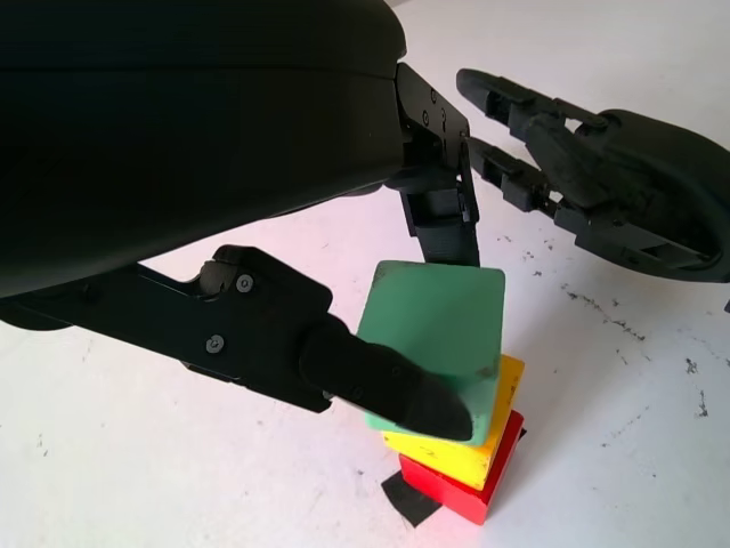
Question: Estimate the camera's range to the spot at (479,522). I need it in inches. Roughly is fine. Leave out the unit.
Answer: 9

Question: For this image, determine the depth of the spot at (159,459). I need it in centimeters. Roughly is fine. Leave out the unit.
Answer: 29

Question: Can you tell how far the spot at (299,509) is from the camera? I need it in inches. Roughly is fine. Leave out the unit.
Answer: 10

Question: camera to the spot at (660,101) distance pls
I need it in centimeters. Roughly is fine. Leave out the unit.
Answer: 47

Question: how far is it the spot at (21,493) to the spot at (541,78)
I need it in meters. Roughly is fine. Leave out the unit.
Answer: 0.61

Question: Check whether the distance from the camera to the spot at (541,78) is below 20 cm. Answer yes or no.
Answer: No

